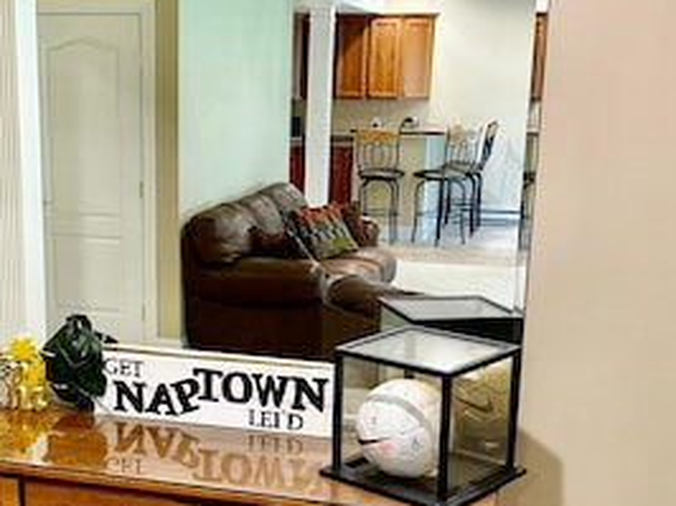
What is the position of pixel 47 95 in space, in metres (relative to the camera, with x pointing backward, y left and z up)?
(-2.55, 0.69, 0.37)

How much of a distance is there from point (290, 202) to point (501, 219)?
1.59 feet

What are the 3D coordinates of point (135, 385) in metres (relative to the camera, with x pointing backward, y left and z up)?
(-2.49, 0.47, -0.31)

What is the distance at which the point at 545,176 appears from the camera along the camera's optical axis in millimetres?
2268

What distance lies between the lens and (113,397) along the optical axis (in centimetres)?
250

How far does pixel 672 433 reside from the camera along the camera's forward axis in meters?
2.29

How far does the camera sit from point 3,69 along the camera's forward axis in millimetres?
2532

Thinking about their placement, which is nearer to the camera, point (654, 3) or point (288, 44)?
point (654, 3)

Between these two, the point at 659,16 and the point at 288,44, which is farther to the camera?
the point at 288,44

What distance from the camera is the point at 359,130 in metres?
2.58

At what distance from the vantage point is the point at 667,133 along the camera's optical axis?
2206mm

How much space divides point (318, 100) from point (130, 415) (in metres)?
0.85

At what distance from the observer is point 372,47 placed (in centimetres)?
260

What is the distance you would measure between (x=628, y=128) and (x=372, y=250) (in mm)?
604

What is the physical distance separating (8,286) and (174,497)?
31.1 inches

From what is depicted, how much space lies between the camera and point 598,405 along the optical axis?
2316 millimetres

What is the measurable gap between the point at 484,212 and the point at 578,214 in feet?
0.72

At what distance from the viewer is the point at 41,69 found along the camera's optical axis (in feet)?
8.33

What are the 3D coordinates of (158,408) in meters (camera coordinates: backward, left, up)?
(-2.48, 0.41, -0.36)

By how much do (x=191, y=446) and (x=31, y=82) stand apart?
942 mm
